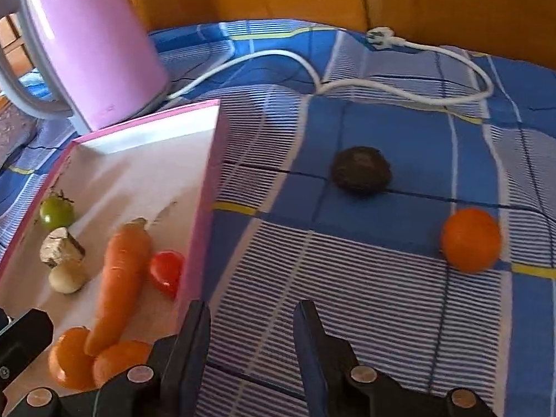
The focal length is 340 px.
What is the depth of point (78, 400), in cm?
6.8
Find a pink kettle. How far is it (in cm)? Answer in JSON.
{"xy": [87, 43], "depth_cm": 29.8}
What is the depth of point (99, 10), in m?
0.288
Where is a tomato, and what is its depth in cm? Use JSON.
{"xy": [167, 262], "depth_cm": 19.5}
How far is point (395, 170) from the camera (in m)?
0.234
